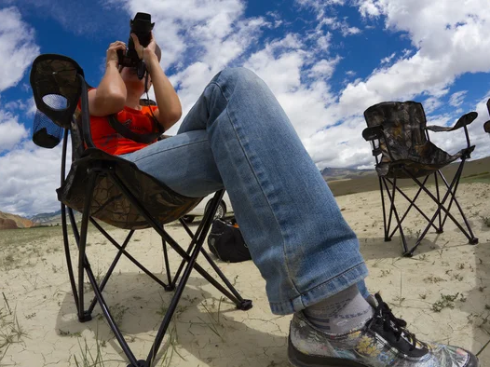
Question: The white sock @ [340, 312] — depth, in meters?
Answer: ~0.664 m

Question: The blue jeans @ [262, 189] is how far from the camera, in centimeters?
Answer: ~66.5 cm

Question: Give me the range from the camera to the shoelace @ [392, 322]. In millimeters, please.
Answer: ~675 mm

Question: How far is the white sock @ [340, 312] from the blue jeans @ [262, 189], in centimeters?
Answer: ~23.5 cm

